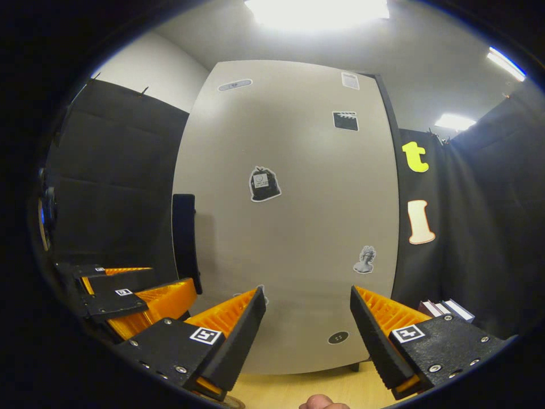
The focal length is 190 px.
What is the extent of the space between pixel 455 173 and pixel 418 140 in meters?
0.392

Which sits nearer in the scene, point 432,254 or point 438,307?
point 438,307

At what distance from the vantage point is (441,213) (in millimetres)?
699

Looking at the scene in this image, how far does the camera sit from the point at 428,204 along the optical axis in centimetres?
75.1

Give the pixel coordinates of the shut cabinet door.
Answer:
(294,227)

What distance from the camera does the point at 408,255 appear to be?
0.708m

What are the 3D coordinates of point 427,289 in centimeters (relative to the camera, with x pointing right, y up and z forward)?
(79.1, -52.2, 59.8)

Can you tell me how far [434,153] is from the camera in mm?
823

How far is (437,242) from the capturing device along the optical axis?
0.661 metres

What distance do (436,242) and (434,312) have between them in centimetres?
62.5

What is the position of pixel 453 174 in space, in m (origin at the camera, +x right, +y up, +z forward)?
(1.086, 0.231, 0.679)

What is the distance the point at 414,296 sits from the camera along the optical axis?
2.014 feet

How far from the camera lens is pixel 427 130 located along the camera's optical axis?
2.935ft

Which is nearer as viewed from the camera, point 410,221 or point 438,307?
point 438,307

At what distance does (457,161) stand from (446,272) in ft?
2.579

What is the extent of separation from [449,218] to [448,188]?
22.8cm

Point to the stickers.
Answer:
(264,184)

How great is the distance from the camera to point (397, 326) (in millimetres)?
60
